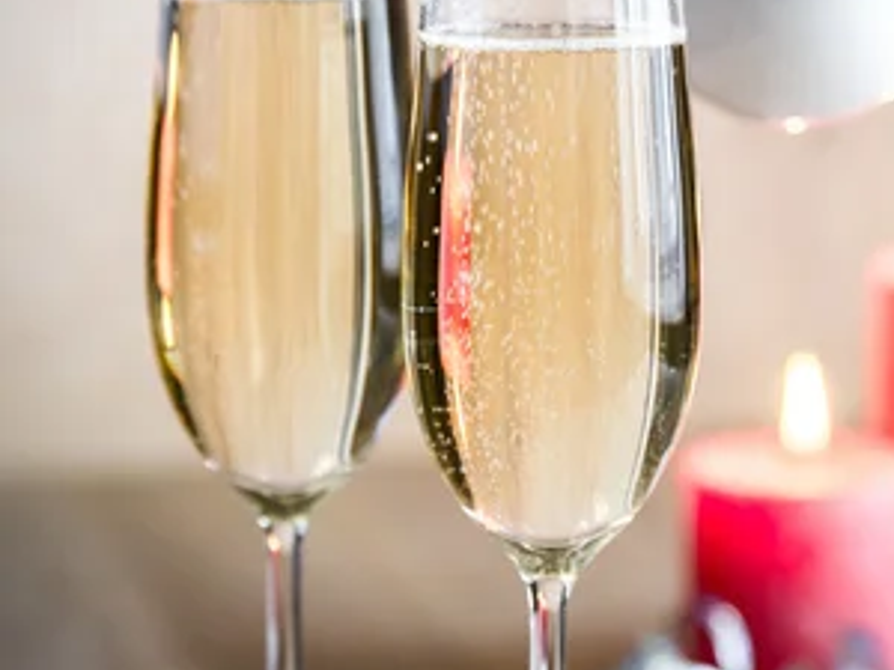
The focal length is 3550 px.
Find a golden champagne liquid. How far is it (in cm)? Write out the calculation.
Location: (552, 284)
Edge pixels: (552, 40), (552, 570)
Span in pixels = 570 - 40 = 530 px
Physical span ≈ 9.6 cm
Depth = focal length * physical span / span in pixels = 3550 * 9.6 / 530 = 64.3 cm
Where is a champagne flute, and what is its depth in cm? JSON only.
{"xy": [275, 224], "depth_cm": 71.1}
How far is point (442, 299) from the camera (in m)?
0.65
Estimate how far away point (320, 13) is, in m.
0.72
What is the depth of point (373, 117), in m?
0.72
